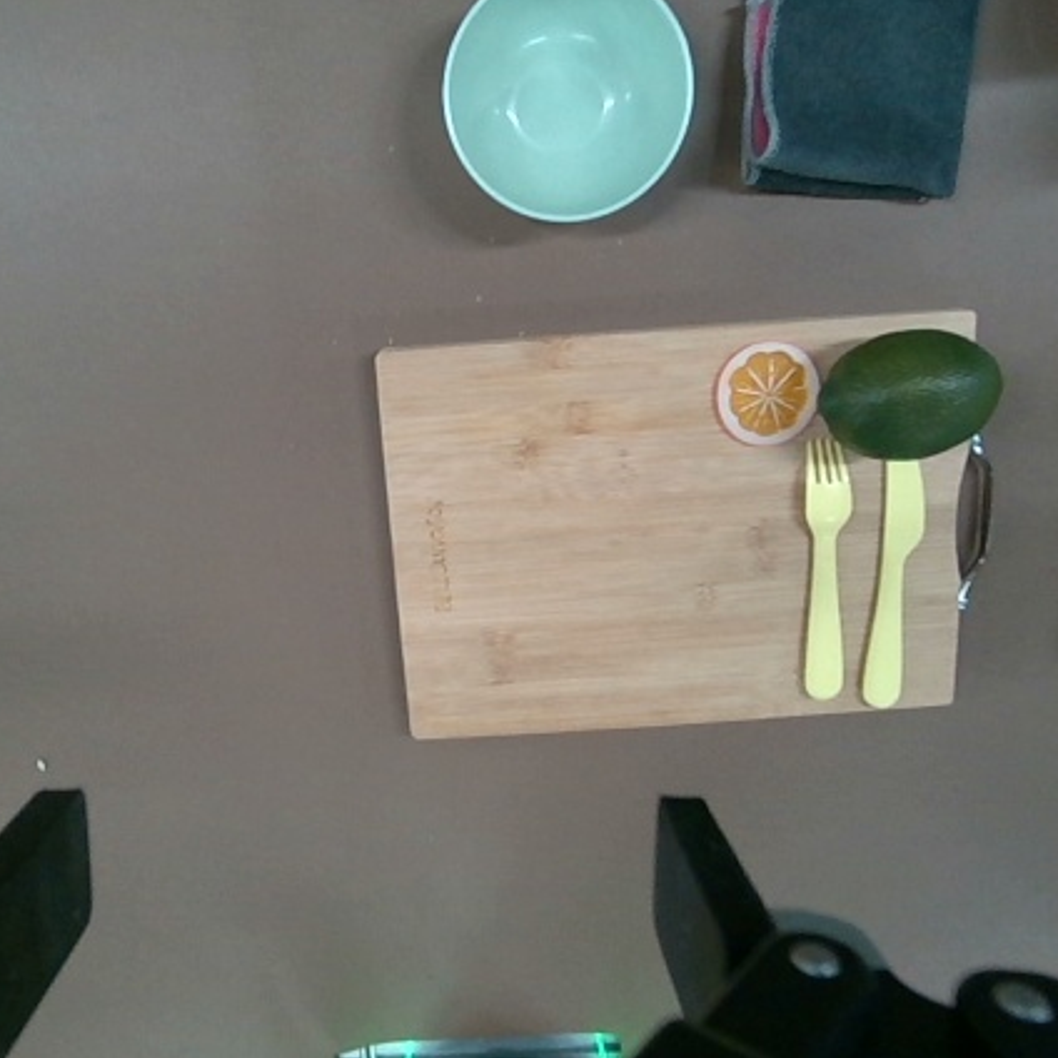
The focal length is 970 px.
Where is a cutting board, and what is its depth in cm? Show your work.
Position in the image: (664, 527)
Edge pixels: (673, 331), (698, 722)
Size in pixels = sqrt((698 - 673)^2 + (722 - 331)^2) = 392 px
True size: about 23.8 cm
Distance from the camera = focal length * true size / size in pixels = 970 * 23.8 / 392 = 58.9 cm
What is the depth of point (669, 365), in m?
0.53
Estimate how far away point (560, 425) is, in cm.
54.1
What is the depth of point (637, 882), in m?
0.62
